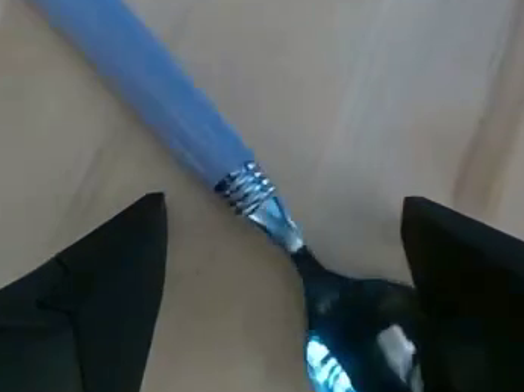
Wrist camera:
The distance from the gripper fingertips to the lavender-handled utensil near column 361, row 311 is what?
approximately 24 mm
